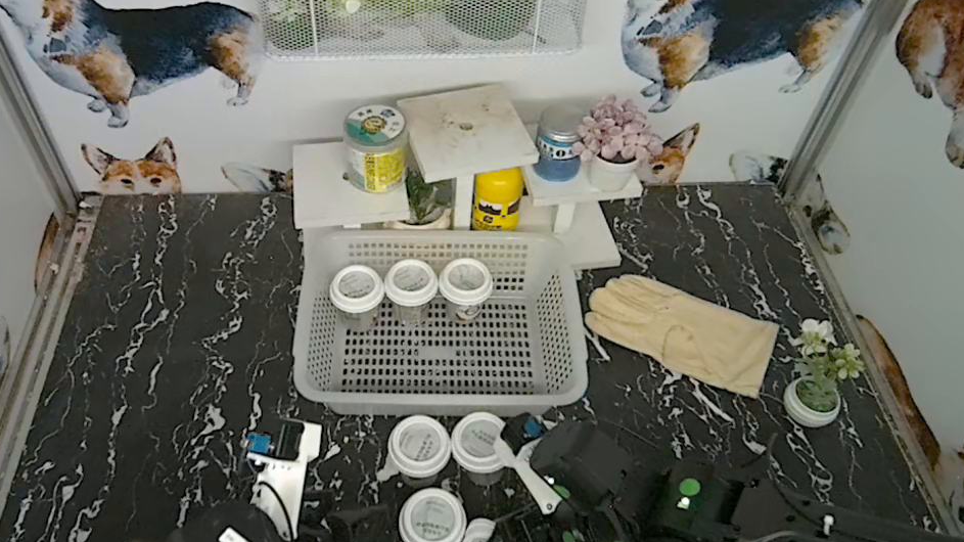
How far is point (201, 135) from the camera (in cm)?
116.3
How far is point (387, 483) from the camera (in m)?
0.930
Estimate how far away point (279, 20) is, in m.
0.891
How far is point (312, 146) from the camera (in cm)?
108.3
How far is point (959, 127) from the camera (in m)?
0.925
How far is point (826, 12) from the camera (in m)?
1.046
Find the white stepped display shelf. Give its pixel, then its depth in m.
(453, 137), 0.987 m
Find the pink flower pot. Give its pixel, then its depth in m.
(612, 137), 0.943 m
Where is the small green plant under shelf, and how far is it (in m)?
(428, 200), 1.119 m
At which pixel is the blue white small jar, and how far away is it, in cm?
(557, 159), 99.8 cm
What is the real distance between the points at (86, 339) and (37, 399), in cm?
10.2
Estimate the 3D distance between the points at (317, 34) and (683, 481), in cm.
62.3
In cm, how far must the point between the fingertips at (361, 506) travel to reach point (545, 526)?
17.3
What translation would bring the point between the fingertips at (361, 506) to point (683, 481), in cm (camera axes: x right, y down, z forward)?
25.7, -5.2, -9.9
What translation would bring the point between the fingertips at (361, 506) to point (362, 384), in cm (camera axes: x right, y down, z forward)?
-1.6, -6.0, 31.4
